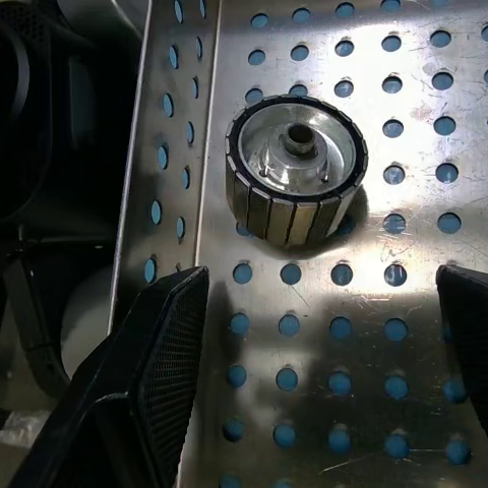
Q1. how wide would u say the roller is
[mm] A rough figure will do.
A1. 37 mm

